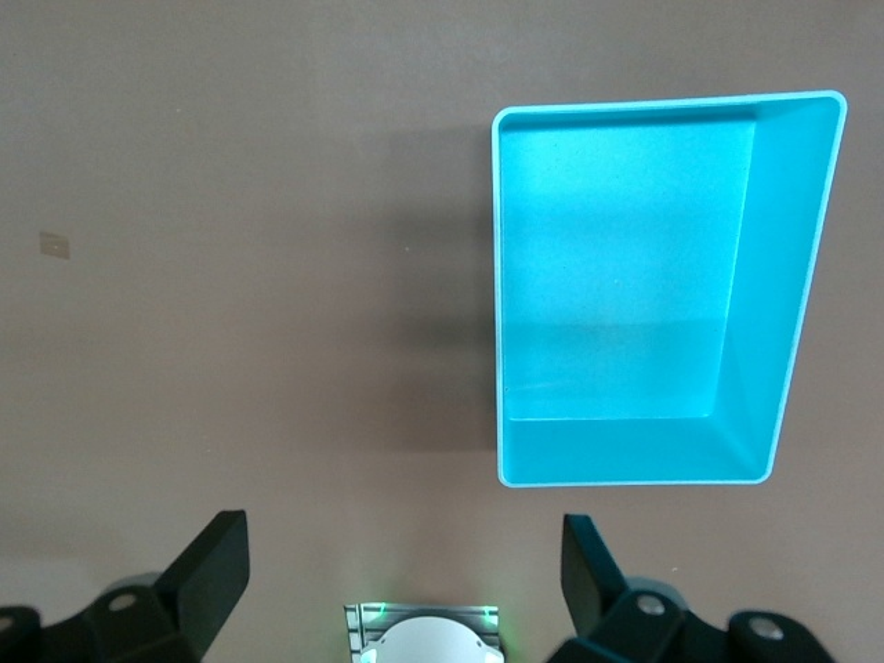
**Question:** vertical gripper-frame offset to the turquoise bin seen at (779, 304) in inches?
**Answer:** 2.0 up

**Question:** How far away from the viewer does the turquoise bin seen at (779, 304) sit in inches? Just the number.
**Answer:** 17.2

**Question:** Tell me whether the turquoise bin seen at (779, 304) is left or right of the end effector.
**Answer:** right

